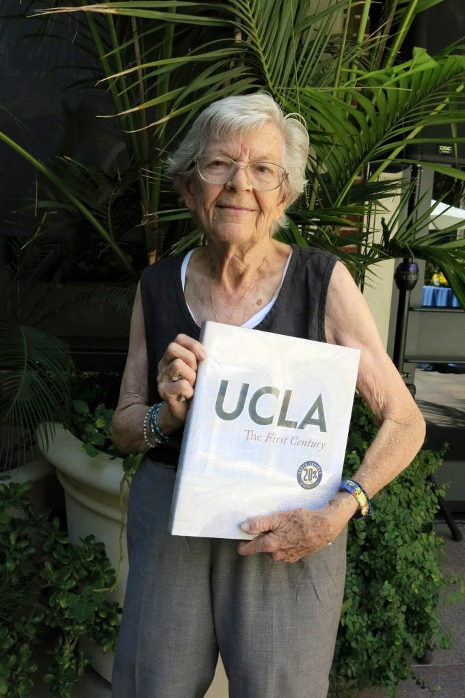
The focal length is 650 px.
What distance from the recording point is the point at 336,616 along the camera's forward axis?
143 centimetres

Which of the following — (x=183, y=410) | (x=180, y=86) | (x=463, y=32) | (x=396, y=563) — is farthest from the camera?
(x=463, y=32)

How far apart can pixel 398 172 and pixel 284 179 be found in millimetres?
2133

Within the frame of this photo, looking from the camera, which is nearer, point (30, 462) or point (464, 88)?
point (464, 88)

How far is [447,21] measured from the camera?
10.2 ft

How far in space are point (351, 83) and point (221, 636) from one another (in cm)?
191

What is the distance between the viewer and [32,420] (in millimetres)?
2363

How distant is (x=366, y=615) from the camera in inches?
84.6

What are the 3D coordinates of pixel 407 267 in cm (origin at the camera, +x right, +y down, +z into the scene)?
(81, -38, 300)

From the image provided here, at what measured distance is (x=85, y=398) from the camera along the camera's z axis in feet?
9.25

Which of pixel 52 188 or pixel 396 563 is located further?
pixel 52 188

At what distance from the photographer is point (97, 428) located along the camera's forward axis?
95.0 inches

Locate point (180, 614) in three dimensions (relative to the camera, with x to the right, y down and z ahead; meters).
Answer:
(-0.11, 0.57, 1.39)

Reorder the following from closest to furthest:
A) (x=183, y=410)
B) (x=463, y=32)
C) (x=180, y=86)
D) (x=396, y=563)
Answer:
(x=183, y=410) → (x=396, y=563) → (x=180, y=86) → (x=463, y=32)

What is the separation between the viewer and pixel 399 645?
212 centimetres

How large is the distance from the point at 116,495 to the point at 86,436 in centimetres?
24

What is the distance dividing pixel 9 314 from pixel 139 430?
1.55 metres

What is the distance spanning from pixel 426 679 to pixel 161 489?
1704mm

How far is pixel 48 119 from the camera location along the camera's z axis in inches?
136

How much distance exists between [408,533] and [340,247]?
1.20m

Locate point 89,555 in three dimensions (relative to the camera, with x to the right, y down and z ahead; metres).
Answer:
(-0.50, 0.72, 2.26)

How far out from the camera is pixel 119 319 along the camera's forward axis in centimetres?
352
